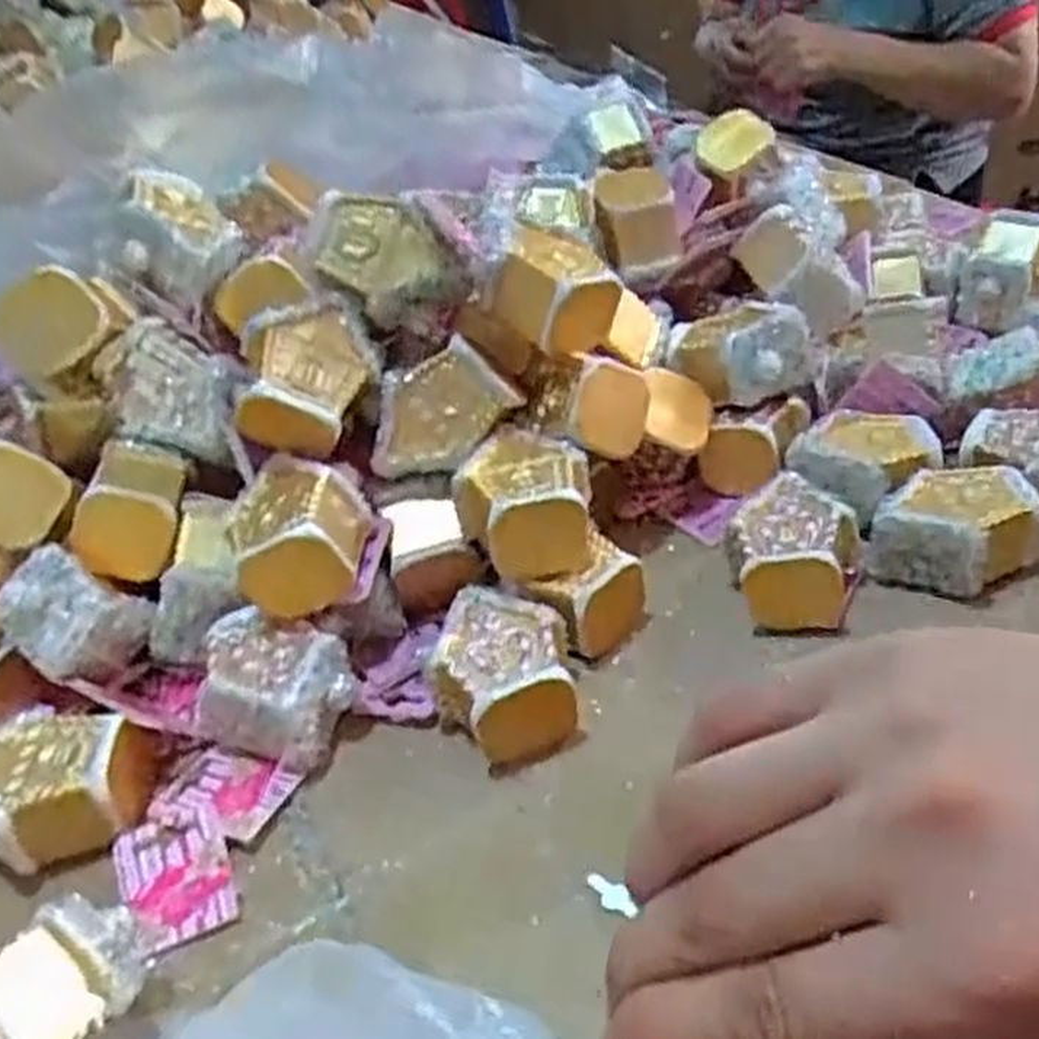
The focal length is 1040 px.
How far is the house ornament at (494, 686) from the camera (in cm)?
51.5
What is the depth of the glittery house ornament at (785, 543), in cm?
56.4
